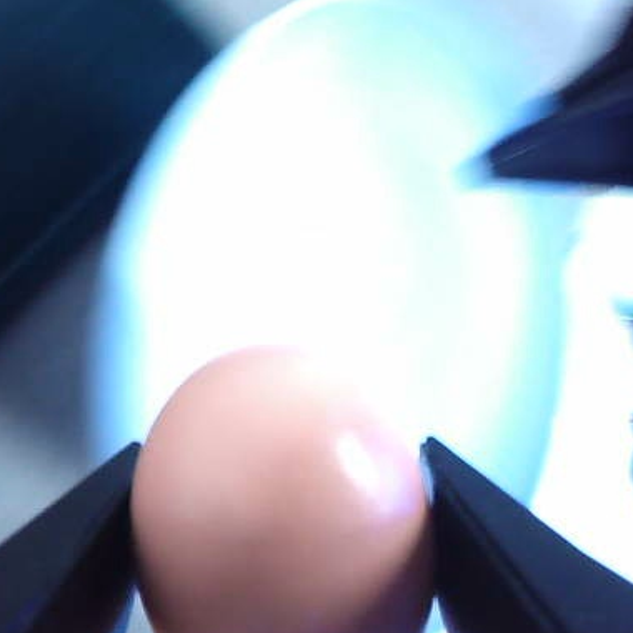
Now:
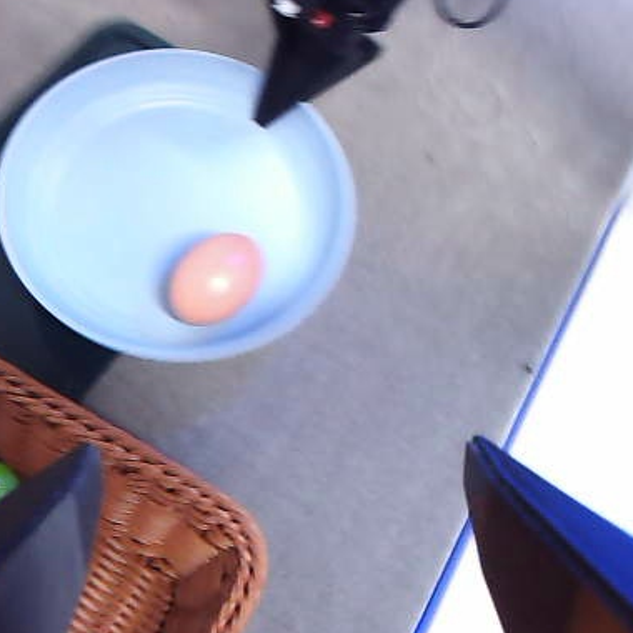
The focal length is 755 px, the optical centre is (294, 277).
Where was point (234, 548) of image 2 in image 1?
out of view
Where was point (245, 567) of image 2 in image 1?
out of view
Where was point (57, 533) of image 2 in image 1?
on the gripper
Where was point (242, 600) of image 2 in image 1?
out of view
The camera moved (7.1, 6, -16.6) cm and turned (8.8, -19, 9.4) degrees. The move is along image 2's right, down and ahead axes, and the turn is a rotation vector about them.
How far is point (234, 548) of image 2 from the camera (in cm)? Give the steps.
In image 1: out of view, so can't triangulate
Estimated depth ≈ 36.2 cm
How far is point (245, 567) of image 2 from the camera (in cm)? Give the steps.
In image 1: out of view, so can't triangulate
Estimated depth ≈ 35.5 cm
